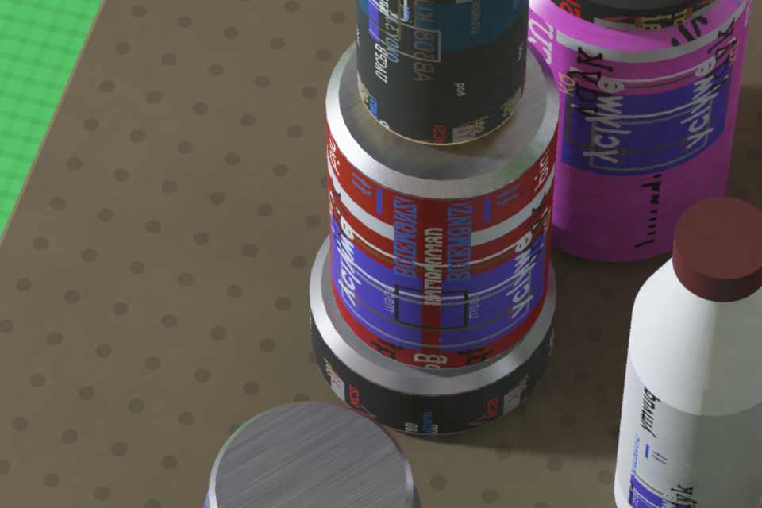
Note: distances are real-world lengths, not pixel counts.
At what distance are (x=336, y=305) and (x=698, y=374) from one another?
0.158 m

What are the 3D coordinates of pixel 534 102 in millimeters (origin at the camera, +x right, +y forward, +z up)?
(48, 1073, 48)

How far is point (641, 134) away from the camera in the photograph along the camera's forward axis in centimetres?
114.2

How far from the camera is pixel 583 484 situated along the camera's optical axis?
1.164 meters

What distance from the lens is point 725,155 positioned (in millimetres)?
1194

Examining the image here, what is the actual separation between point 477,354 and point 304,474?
0.125 meters

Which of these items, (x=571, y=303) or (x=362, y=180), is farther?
(x=571, y=303)

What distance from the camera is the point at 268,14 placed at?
1275 millimetres

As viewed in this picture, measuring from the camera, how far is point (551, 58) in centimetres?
112.3

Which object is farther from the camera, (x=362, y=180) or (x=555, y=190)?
(x=555, y=190)

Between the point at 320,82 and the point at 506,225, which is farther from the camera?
the point at 320,82

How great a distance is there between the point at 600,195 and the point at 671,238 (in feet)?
0.138

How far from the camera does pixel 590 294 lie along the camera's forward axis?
1206 millimetres

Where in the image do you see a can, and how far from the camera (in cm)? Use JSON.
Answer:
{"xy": [440, 227], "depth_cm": 107.2}

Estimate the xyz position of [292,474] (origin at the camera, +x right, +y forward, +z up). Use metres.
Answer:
(-0.027, 1.032, -0.067)

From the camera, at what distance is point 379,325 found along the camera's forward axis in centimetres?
113.2

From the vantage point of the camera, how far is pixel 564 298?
120.5 centimetres

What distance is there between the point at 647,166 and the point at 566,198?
0.037 meters
